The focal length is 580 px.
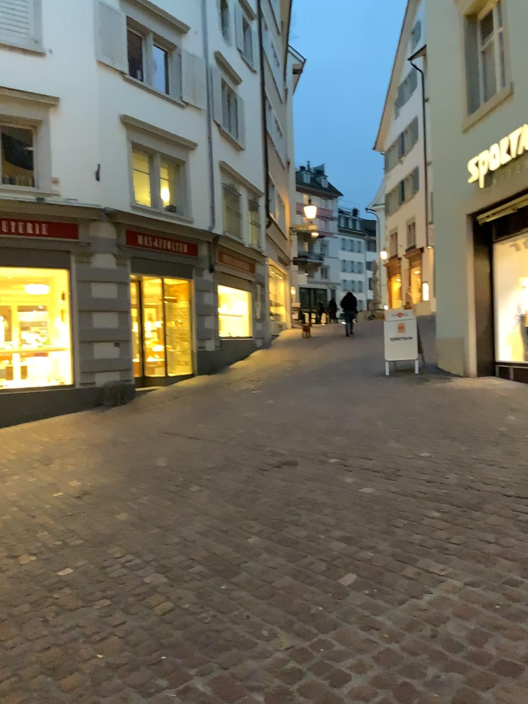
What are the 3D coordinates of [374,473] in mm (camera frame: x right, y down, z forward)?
(813, 942, 4273)

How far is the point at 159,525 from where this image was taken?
12.6 ft

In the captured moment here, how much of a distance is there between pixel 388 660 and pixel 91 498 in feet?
10.5

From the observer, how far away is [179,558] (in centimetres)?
324

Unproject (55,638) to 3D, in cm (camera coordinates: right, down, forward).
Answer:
(-92, 130, 258)

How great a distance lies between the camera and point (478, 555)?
2781mm

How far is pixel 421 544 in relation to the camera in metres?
2.98

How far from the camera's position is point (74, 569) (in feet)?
10.8

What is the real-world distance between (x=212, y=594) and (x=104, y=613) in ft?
1.66

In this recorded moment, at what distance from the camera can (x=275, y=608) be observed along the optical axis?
256 centimetres

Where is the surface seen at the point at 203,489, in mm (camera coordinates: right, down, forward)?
(-456, 1116, 4488)

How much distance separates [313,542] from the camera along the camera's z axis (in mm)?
3207

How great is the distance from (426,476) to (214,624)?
2092 millimetres

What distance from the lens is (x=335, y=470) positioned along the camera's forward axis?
14.7ft

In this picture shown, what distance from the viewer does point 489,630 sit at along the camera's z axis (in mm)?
2180
